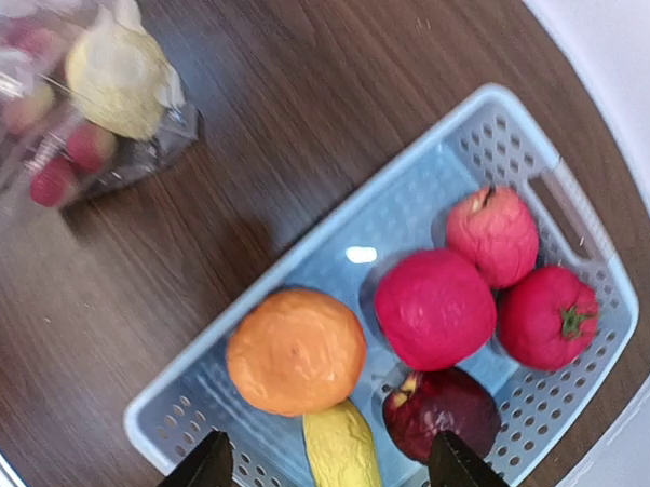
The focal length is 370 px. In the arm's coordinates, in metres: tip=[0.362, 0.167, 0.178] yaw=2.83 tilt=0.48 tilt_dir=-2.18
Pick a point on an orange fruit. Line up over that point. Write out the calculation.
Orange fruit: pixel (296, 351)
Where the gripper would land: (301, 365)
Error right in the image ~ -0.003 m
Error up in the image ~ 0.009 m
Image right, in the arm's axes = (cos(yaw), sin(yaw)) = (cos(2.83), sin(2.83)) = (-0.952, 0.307)
Image up, in the arm's axes = (-sin(yaw), cos(yaw)) = (-0.307, -0.952)
Move = error right * image right + error up * image up = -0.003 * (-0.952, 0.307) + 0.009 * (-0.307, -0.952) = (0.000, -0.009) m
Goal = tip + move = (0.362, 0.167) + (0.000, -0.009) = (0.362, 0.158) m
Distance to move = sqrt(0.000**2 + (-0.009)**2) = 0.009 m
Lined up before moving (within 0.02 m)? 0.009 < 0.02, so yes
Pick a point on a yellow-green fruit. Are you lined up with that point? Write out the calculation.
Yellow-green fruit: pixel (339, 445)
Where the gripper would land: (301, 365)
Error right in the image ~ 0.024 m
Error up in the image ~ -0.061 m
Image right, in the arm's axes = (cos(yaw), sin(yaw)) = (cos(2.83), sin(2.83)) = (-0.952, 0.307)
Image up, in the arm's axes = (-sin(yaw), cos(yaw)) = (-0.307, -0.952)
Move = error right * image right + error up * image up = 0.024 * (-0.952, 0.307) + (-0.061) * (-0.307, -0.952) = (-0.004, 0.065) m
Goal = tip + move = (0.362, 0.167) + (-0.004, 0.065) = (0.358, 0.232) m
Distance to move = sqrt((-0.004)**2 + 0.065**2) = 0.065 m
Lined up (within 0.02 m)? 0.065 >= 0.02, so no
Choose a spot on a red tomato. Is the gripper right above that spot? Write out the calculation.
Red tomato: pixel (549, 312)
Where the gripper would land: (301, 365)
Error right in the image ~ 0.162 m
Error up in the image ~ 0.021 m
Image right, in the arm's axes = (cos(yaw), sin(yaw)) = (cos(2.83), sin(2.83)) = (-0.952, 0.307)
Image up, in the arm's axes = (-sin(yaw), cos(yaw)) = (-0.307, -0.952)
Move = error right * image right + error up * image up = 0.162 * (-0.952, 0.307) + 0.021 * (-0.307, -0.952) = (-0.161, 0.030) m
Goal = tip + move = (0.362, 0.167) + (-0.161, 0.030) = (0.201, 0.197) m
Distance to move = sqrt((-0.161)**2 + 0.030**2) = 0.164 m
Lined up (within 0.02 m)? 0.164 >= 0.02, so no
